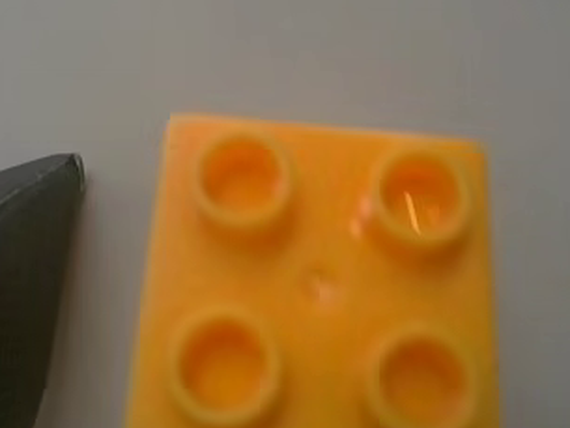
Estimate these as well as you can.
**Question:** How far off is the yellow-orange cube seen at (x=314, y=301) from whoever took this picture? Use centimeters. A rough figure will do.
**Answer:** about 7 cm

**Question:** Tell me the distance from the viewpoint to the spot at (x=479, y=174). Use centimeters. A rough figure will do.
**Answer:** about 8 cm

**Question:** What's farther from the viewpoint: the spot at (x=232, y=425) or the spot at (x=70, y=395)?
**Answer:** the spot at (x=70, y=395)

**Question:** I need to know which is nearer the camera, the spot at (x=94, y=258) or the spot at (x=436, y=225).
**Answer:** the spot at (x=436, y=225)

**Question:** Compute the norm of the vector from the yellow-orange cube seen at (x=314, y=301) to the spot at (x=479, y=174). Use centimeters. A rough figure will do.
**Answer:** about 2 cm

